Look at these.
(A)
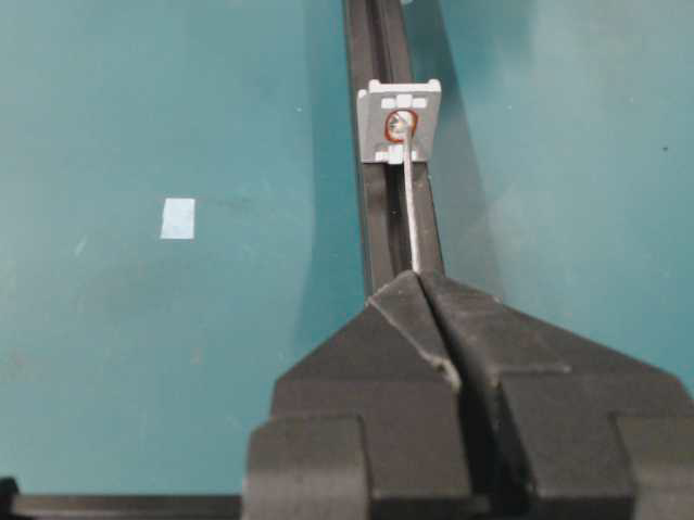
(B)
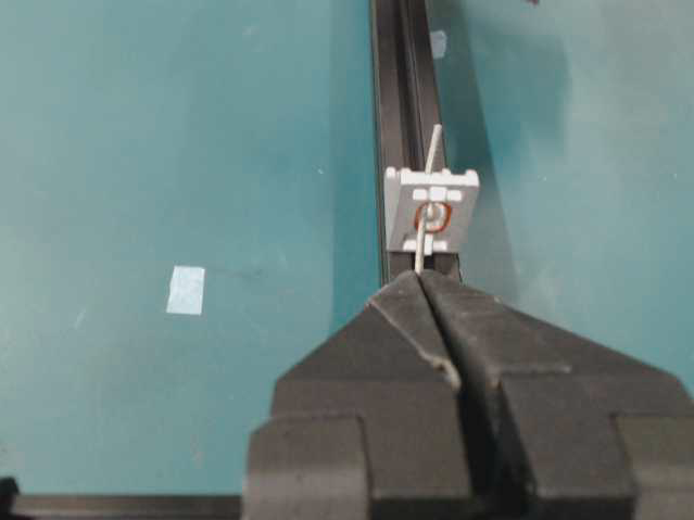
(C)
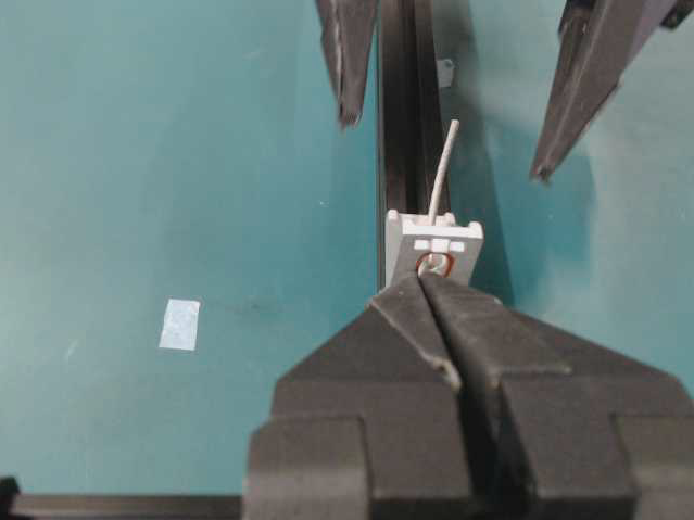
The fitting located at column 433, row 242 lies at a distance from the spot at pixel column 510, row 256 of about 9 cm.
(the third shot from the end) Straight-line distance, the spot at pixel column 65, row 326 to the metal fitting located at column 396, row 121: 12 cm.
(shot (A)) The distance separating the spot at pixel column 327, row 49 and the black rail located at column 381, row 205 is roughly 13 cm.
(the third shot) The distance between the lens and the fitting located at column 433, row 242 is 17 cm.
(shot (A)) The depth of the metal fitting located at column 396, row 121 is 19 cm.
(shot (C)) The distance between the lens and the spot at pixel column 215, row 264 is 23 cm.
